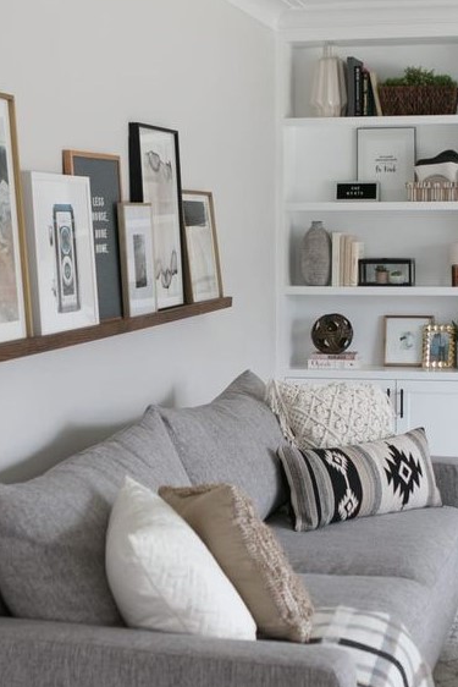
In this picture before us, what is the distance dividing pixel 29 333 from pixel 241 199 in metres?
2.44

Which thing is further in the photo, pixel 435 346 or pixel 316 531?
pixel 435 346

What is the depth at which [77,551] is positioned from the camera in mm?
2647

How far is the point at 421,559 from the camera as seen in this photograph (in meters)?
3.64

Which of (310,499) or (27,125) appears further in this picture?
(310,499)

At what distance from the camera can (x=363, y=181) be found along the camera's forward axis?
6287mm

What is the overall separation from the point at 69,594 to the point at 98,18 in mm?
1928

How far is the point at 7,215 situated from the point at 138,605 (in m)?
1.08

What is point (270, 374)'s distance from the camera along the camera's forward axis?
20.1ft

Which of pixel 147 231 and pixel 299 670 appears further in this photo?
pixel 147 231

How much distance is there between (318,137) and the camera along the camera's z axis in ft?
20.8

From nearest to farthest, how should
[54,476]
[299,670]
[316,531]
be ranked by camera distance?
[299,670] < [54,476] < [316,531]

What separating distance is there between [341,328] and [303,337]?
1.00ft

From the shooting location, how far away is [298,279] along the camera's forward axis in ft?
21.0

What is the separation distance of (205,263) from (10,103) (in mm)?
1722

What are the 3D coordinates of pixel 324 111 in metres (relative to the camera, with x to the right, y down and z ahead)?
(0.47, -1.14, 6.10)

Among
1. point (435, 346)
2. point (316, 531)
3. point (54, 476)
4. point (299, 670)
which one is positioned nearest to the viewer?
point (299, 670)

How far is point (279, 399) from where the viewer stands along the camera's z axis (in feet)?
14.5

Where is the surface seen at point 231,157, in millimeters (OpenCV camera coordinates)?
(11, -800, 5334)

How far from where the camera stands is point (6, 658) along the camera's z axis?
8.14ft

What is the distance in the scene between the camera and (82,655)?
245cm

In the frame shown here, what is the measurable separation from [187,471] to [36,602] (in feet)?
3.29

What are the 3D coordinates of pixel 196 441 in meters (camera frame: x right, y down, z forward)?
(-0.10, 0.29, 3.67)
